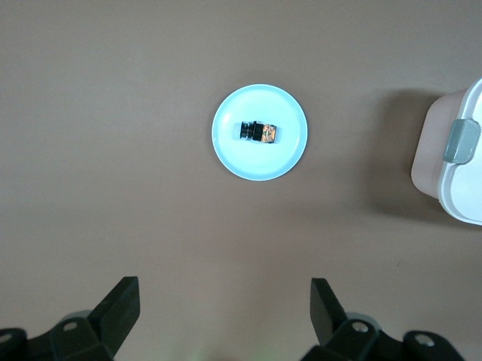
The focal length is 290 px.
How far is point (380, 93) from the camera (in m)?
0.568
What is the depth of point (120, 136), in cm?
59.3
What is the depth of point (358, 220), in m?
0.614
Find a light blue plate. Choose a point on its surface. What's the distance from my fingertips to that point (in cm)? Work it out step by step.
Where the fingertips would meet: at (225, 294), depth ≈ 16.4 cm
Light blue plate: at (254, 161), depth ≈ 59.2 cm
Ahead = object depth − fingertip depth = 59.2 − 16.4 = 42.8 cm
Right of the fingertips ≈ 3.4 cm
Down from the fingertips ≈ -10.8 cm
Straight-line distance = √(ahead² + right² + down²) = √(42.8² + 3.4² + (-10.8)²) = 44.3 cm
